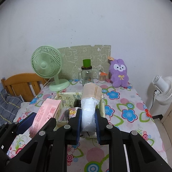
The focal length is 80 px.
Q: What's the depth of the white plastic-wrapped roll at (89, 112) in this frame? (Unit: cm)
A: 10.3 cm, roughly.
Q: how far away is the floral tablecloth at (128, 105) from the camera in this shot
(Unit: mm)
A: 370 mm, roughly.
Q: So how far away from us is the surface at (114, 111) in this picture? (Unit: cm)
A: It's about 35.1 cm away.
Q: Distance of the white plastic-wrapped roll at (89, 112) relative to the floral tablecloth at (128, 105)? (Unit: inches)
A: Around 13.7 in, point to point.
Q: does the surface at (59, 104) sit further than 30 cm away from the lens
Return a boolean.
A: False
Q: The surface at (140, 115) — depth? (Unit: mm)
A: Roughly 300 mm from the viewpoint.
